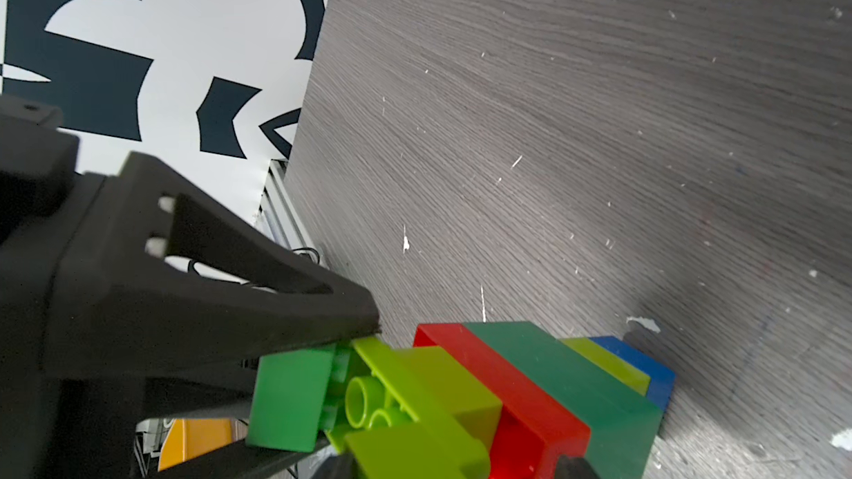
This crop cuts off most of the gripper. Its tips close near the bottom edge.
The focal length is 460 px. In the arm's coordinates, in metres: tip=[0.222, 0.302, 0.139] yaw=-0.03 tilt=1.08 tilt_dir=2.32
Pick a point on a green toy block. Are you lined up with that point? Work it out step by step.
Green toy block: at (620, 415)
Going straight down, the gripper lands at: (467, 478)
Offset right in the picture ≈ -0.010 m (measured parallel to the ground, though from here the point appears right of the landing spot)
Offset up in the picture ≈ 0.003 m
Picture right, in the arm's axes = (cos(yaw), sin(yaw)) = (cos(-0.03), sin(-0.03)) = (1.000, -0.030)
Picture up, in the arm's axes = (-sin(yaw), cos(yaw)) = (0.030, 1.000)
Move = offset right · picture right + offset up · picture up = -0.010 · (1.000, -0.030) + 0.003 · (0.030, 1.000) = (-0.010, 0.003) m
Goal = tip + move = (0.222, 0.302) + (-0.010, 0.003) = (0.212, 0.305) m
Length of the move = √((-0.010)² + 0.003²) = 0.010 m
Lined up (within 0.02 m)? 0.010 < 0.02, so yes
